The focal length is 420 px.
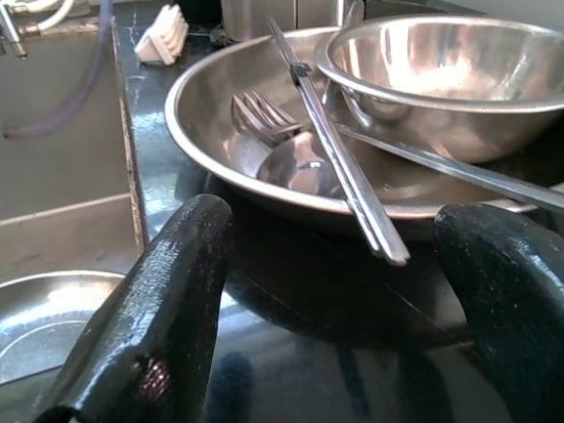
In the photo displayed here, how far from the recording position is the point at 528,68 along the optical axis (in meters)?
0.190

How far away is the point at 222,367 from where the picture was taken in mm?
115

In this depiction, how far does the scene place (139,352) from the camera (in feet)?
0.183

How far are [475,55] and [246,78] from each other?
12.3 cm

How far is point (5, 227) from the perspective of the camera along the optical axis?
1.690 feet

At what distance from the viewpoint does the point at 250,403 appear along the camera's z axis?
10.7 cm

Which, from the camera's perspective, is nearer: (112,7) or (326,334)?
(326,334)

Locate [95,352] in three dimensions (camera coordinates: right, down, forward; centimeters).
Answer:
(-2.5, 1.9, 5.5)

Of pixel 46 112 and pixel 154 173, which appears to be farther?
pixel 46 112

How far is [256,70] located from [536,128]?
0.483 feet

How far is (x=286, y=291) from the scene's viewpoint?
0.443 ft

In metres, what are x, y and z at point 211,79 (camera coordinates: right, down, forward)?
(-0.038, -0.070, 0.211)

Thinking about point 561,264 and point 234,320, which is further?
point 234,320

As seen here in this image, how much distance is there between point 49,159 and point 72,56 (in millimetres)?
135

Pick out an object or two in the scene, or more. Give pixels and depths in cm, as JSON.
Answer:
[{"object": "wide flat steel pan", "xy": [207, 101], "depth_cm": 20.3}, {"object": "round steel bowl", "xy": [450, 61], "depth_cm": 21.0}]

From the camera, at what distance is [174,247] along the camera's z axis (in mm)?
72

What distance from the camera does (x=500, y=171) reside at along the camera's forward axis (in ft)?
0.551

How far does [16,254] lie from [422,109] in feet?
1.658
